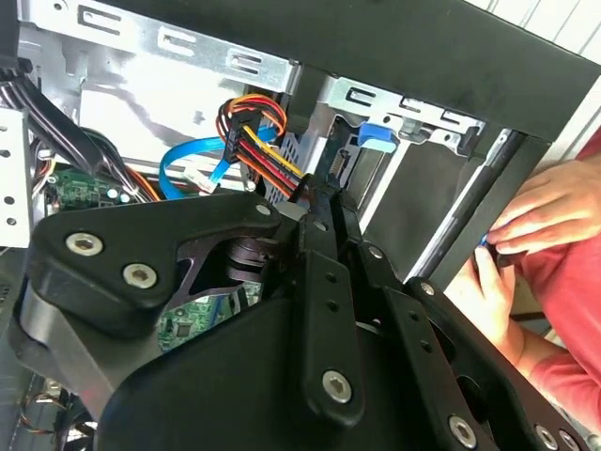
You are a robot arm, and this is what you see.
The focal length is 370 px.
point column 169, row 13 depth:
4.4 in
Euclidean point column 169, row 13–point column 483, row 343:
5.2 in
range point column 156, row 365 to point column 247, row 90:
10.8 in
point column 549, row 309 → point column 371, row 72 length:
28.6 in
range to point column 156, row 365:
2.4 in
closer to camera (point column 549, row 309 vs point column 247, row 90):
Point column 247, row 90
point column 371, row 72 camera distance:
5.3 in
